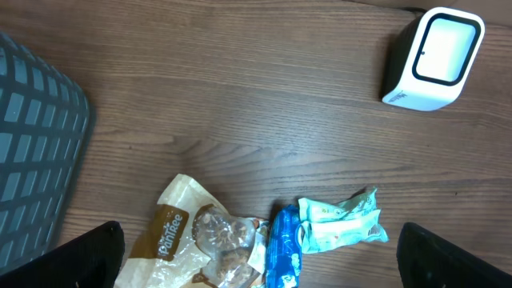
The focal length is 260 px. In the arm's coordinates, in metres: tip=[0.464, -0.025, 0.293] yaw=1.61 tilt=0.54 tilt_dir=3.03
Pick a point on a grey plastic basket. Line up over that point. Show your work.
Grey plastic basket: at (46, 113)
Where the gripper would land: (239, 182)
Error right in the image ≈ -0.207 m
Error up in the image ≈ 0.079 m
Image right, in the arm's axes = (cos(yaw), sin(yaw)) = (cos(1.61), sin(1.61)) = (-0.039, 0.999)
Image up, in the arm's axes = (-sin(yaw), cos(yaw)) = (-0.999, -0.039)
Move = error right × image right + error up × image up = -0.207 × (-0.039, 0.999) + 0.079 × (-0.999, -0.039) = (-0.071, -0.210) m
Goal = tip + move = (0.464, -0.025) + (-0.071, -0.210) = (0.393, -0.235) m
Length of the move = √((-0.071)² + (-0.210)²) = 0.222 m
Lined up to begin with (within 0.02 m)? 0.222 ≥ 0.02, so no
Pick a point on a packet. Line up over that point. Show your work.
Packet: at (200, 249)
Where the gripper would land: (239, 182)
Error right in the image ≈ -0.052 m
Error up in the image ≈ -0.088 m
Image right, in the arm's axes = (cos(yaw), sin(yaw)) = (cos(1.61), sin(1.61)) = (-0.039, 0.999)
Image up, in the arm's axes = (-sin(yaw), cos(yaw)) = (-0.999, -0.039)
Move = error right × image right + error up × image up = -0.052 × (-0.039, 0.999) + (-0.088) × (-0.999, -0.039) = (0.090, -0.049) m
Goal = tip + move = (0.464, -0.025) + (0.090, -0.049) = (0.554, -0.074) m
Length of the move = √(0.090² + (-0.049)²) = 0.102 m
Lined up to begin with (within 0.02 m)? 0.102 ≥ 0.02, so no
